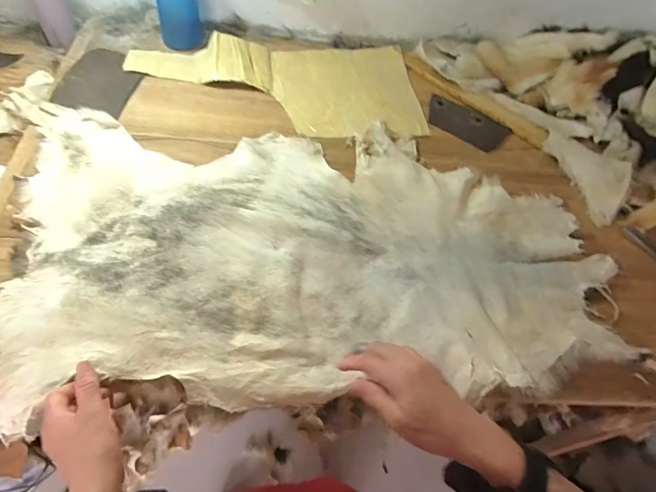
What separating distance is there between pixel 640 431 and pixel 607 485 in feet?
1.470

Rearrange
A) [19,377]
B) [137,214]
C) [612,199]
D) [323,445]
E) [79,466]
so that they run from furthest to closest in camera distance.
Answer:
[323,445], [612,199], [137,214], [19,377], [79,466]

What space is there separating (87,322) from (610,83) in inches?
40.21

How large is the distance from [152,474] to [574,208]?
136.5 cm

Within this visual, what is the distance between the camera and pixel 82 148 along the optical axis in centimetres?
60.5

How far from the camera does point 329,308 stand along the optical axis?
543mm

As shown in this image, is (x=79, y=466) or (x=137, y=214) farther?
(x=137, y=214)

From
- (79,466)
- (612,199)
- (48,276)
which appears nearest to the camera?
(79,466)

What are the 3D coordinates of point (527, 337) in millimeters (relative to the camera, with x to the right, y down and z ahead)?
(275, 127, 562)

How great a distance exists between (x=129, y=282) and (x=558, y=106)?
90.2 centimetres

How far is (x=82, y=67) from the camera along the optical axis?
701 millimetres

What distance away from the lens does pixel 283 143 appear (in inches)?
27.12

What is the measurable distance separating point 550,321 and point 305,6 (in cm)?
75.3

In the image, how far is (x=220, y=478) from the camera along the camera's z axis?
4.089 feet

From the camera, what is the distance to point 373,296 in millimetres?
557

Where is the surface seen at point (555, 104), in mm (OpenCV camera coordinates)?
(478, -299, 862)

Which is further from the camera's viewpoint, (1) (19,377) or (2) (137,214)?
(2) (137,214)

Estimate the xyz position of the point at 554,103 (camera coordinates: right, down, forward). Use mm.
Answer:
(476, -302, 862)

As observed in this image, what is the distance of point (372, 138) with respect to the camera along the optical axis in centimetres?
71.3

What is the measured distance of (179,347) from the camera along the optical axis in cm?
46.7

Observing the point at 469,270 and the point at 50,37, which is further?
the point at 50,37

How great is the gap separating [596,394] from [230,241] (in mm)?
542

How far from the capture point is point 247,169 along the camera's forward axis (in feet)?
2.103
